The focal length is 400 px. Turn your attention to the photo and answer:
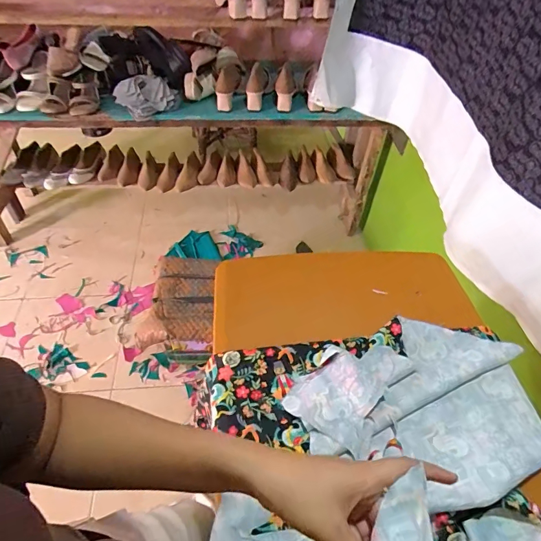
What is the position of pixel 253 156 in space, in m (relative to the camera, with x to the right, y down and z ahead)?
(-0.070, -0.482, 1.682)

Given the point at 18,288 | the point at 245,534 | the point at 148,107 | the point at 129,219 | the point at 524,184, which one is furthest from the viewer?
the point at 129,219

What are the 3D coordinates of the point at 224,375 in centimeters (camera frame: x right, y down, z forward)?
(-7.1, 16.3, 61.6)

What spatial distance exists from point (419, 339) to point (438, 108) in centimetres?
79.1

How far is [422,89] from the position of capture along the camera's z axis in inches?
49.49

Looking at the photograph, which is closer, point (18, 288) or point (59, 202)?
point (18, 288)

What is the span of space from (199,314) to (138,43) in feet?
3.302

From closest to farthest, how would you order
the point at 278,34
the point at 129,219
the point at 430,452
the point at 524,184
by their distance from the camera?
the point at 430,452, the point at 524,184, the point at 278,34, the point at 129,219

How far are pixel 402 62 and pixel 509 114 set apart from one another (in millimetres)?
575

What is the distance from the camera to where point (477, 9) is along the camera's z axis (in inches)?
36.29

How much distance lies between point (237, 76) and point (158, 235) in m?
0.723

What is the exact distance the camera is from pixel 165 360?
139.7 cm

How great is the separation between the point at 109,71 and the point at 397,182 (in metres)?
1.075

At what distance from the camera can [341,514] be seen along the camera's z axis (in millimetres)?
272

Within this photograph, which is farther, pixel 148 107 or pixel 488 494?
pixel 148 107

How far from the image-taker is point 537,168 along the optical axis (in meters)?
0.700

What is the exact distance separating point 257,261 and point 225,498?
0.406 m

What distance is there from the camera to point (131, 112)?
1268mm

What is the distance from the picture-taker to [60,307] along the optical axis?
1.523 meters

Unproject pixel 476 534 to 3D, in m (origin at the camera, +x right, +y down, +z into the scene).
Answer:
(0.261, 0.335, 0.504)

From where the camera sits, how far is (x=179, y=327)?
46.03 inches

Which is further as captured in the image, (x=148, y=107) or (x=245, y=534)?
(x=148, y=107)

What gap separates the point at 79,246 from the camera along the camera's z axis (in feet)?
5.569
